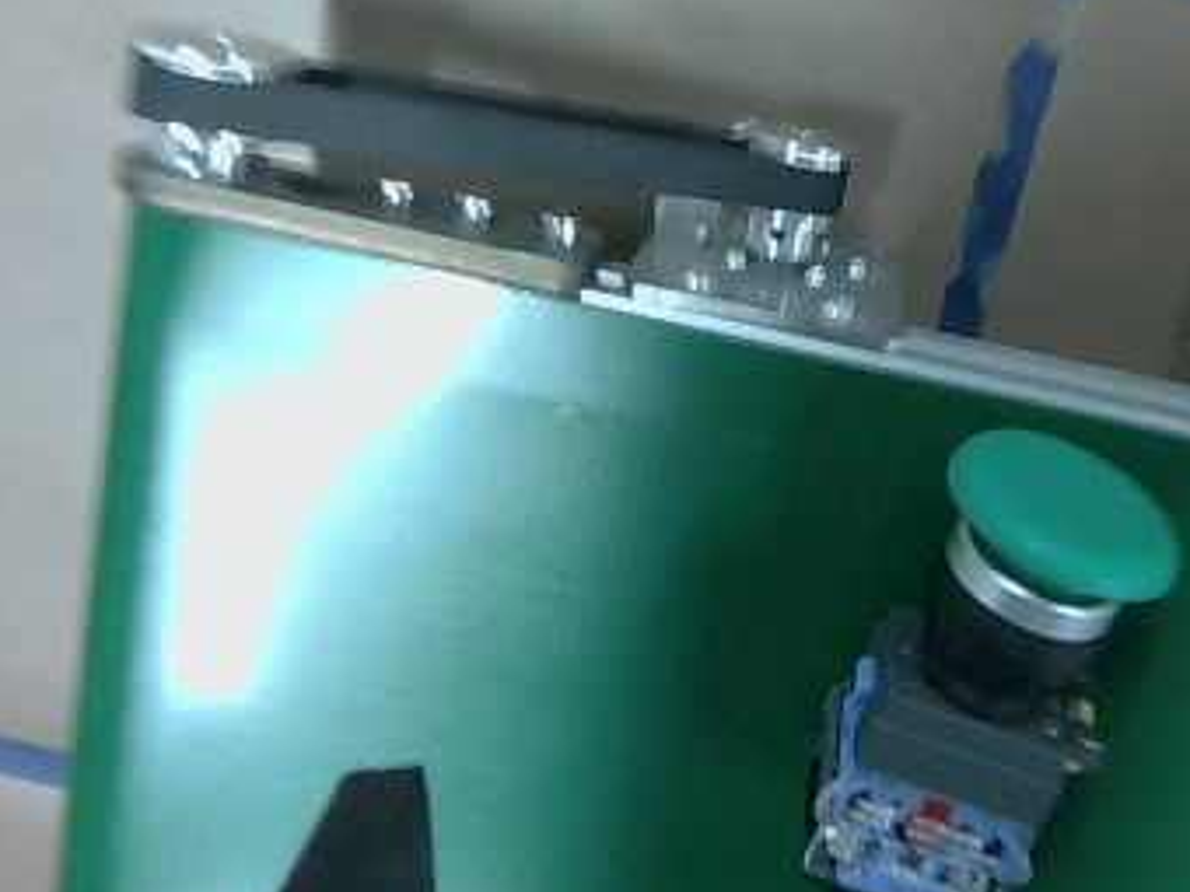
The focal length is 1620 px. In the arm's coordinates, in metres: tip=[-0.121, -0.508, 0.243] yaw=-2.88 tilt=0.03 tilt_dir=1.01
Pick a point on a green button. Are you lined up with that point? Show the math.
Green button: pixel (1044, 505)
Spot straight below the gripper: (881, 471)
Gap right in the image ≈ 0.025 m
Gap up in the image ≈ -0.002 m
Image right, in the arm's axes = (cos(yaw), sin(yaw)) = (cos(-2.88), sin(-2.88)) = (-0.966, -0.259)
Image up, in the arm's axes = (-sin(yaw), cos(yaw)) = (0.259, -0.966)
Move = gap right × image right + gap up × image up = 0.025 × (-0.966, -0.259) + (-0.002) × (0.259, -0.966) = (-0.025, -0.005) m
New position = tip + move = (-0.121, -0.508) + (-0.025, -0.005) = (-0.146, -0.513) m
Distance to move = √((-0.025)² + (-0.005)²) = 0.025 m
Lined up (within 0.02 m)? 0.025 ≥ 0.02, so no
